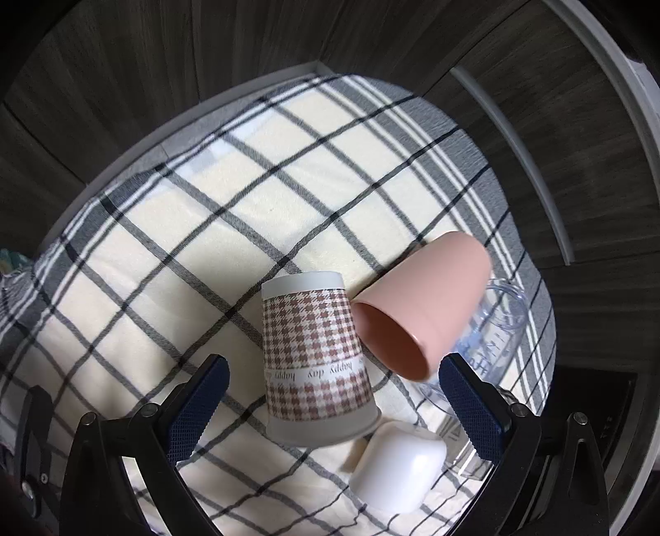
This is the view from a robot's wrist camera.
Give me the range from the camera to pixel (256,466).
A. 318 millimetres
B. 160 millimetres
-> B.
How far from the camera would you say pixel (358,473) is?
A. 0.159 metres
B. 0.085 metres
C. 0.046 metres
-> A.
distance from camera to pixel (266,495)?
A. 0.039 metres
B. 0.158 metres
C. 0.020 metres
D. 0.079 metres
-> B.
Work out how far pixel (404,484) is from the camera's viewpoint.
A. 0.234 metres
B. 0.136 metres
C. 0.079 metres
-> B.
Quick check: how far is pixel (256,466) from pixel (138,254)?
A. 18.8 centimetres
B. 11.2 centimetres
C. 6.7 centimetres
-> A.
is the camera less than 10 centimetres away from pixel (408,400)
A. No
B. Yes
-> A.
